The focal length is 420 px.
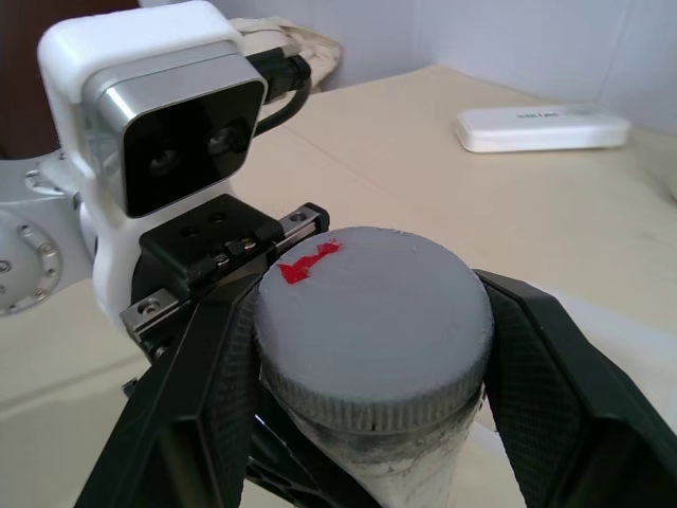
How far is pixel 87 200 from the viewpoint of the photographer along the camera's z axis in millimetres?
125

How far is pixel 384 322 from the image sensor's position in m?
0.08

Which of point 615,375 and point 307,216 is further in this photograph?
point 307,216

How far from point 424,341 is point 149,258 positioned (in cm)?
9.3

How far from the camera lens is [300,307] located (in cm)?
8.6

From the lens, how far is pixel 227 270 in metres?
0.13

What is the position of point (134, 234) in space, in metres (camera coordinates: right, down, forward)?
(-0.063, -0.006, 0.135)

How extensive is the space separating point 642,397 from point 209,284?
105mm

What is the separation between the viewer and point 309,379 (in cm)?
7.4

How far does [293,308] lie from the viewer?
0.282 feet

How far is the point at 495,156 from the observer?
533 millimetres

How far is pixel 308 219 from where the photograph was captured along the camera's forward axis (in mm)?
154

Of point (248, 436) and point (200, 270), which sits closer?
point (248, 436)

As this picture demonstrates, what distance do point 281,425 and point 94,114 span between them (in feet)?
0.28

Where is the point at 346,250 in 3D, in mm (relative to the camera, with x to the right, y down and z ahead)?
(3, -1, 99)

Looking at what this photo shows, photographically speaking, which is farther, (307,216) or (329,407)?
(307,216)

